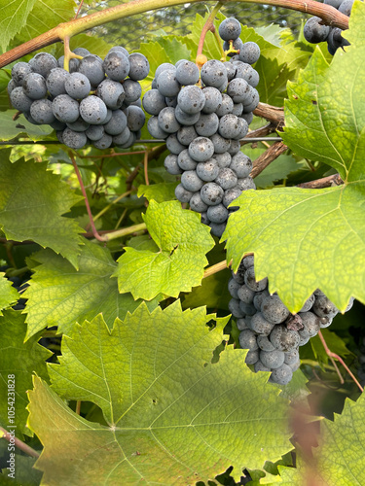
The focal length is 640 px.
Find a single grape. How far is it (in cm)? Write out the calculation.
Pixel: (91, 69)
Opposite edges: (85, 56), (99, 83)
Span in the image = sqrt((99 - 85)**2 + (83 - 56)**2) = 30 px
Actual span ~ 1.7 cm
Depth = focal length * actual span / span in the image = 640 * 1.7 / 30 = 36.3 cm
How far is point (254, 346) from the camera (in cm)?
38.7
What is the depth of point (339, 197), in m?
0.352
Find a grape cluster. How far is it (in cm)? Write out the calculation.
Pixel: (206, 125)
Opposite edges: (212, 232), (224, 20)
Span in the image = sqrt((224 - 212)**2 + (232 - 20)**2) = 212 px
Actual span ~ 12.4 cm
Depth = focal length * actual span / span in the image = 640 * 12.4 / 212 = 37.4 cm
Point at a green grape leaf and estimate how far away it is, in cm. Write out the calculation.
Pixel: (74, 291)
Opposite edges: (24, 296), (155, 300)
Span in the image = sqrt((155 - 24)**2 + (300 - 296)**2) = 131 px
Actual span ~ 8.2 cm
Depth = focal length * actual span / span in the image = 640 * 8.2 / 131 = 40.1 cm
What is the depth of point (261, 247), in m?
0.329
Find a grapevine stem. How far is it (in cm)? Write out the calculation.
Pixel: (86, 199)
Opposite edges: (70, 152), (99, 240)
Span in the image = sqrt((99 - 70)**2 + (240 - 152)**2) = 93 px
Actual span ~ 6.5 cm
Depth = focal length * actual span / span in the image = 640 * 6.5 / 93 = 44.7 cm
